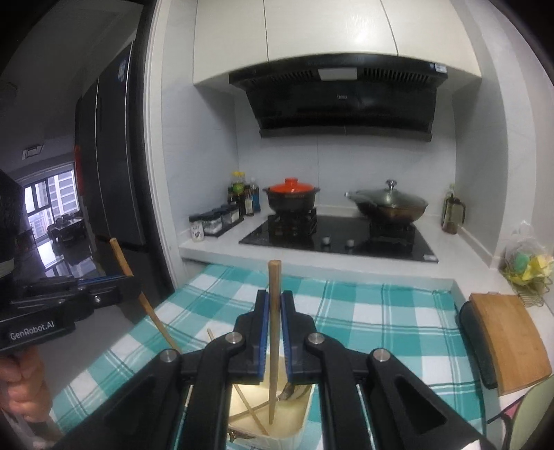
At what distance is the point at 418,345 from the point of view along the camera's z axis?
1.157 feet

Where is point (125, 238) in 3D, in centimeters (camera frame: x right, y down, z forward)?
(-77.9, -0.6, 92.4)

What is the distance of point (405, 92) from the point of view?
1.969ft

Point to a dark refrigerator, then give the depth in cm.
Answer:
[110, 155], 75.9 cm

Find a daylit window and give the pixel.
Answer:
(48, 197)

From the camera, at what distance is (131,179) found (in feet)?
2.42

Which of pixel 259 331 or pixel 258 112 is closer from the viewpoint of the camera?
pixel 259 331

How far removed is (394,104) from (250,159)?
0.85 metres

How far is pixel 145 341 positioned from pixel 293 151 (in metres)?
1.08

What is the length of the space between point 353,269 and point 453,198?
2.284 feet

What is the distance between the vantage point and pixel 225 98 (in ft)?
3.23

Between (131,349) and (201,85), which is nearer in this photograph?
(131,349)

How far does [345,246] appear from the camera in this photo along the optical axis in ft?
2.40

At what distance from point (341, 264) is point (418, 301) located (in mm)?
267

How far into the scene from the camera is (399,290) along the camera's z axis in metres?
0.54

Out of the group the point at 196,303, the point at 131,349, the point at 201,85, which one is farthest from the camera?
the point at 201,85

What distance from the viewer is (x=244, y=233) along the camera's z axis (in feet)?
3.02

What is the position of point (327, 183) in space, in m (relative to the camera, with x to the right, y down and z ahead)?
(0.291, -0.298, 1.085)

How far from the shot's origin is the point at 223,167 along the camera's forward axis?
1081 mm
